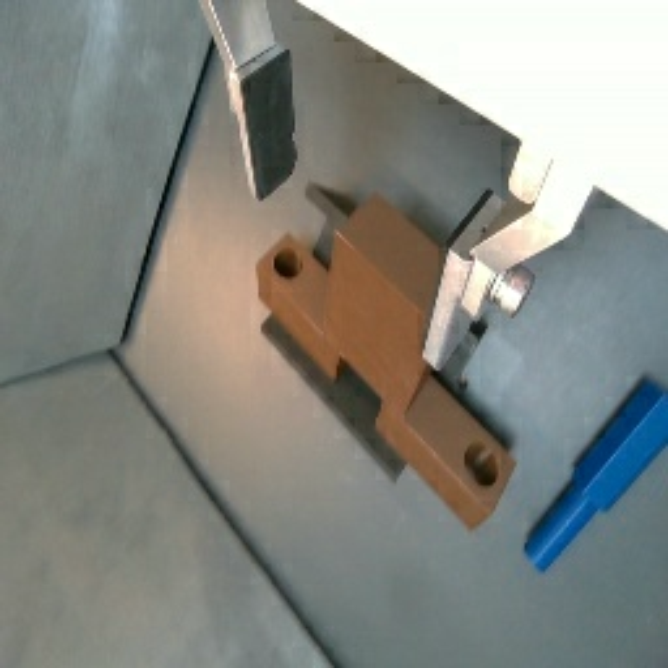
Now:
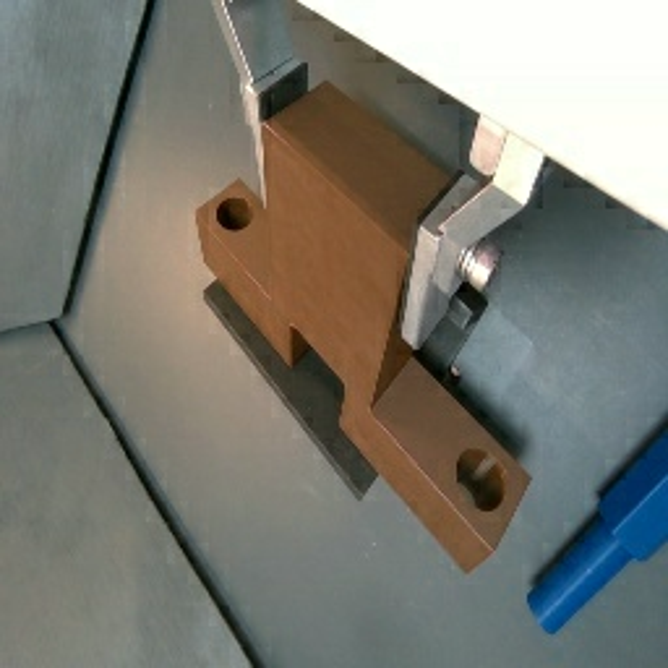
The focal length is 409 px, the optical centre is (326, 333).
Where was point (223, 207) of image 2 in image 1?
[277, 258]
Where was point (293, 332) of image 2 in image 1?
[341, 360]
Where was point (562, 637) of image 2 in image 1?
[550, 575]
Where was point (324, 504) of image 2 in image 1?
[360, 489]
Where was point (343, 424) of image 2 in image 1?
[379, 426]
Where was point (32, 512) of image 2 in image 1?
[109, 512]
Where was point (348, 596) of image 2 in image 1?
[382, 561]
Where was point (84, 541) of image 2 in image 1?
[155, 534]
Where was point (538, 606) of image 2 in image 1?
[533, 552]
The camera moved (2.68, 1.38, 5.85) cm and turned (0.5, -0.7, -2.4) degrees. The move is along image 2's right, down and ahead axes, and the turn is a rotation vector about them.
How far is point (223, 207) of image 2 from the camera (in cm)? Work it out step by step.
Match in image 1: (277, 258)
Lens distortion: small, but non-square pixels can throw off triangulation
Estimated depth ≈ 21.7 cm
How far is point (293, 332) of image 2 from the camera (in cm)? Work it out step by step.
Match in image 1: (341, 360)
Lens distortion: small
With the camera's turn undone = (341, 360) rotated by (-0.5, 0.7, 2.4) degrees = (345, 364)
Shift in x = 345 − 293 = 52 px
Pixels from centre = 345 − 326 = 19 px
Depth = (focal length × move right − pixels from centre × move ahead) / shift = (409 × 2.68 − 19 × 5.85) / 52 = (1096.12 − 111.15) / 52 = 984.97 / 52 = 18.9 cm
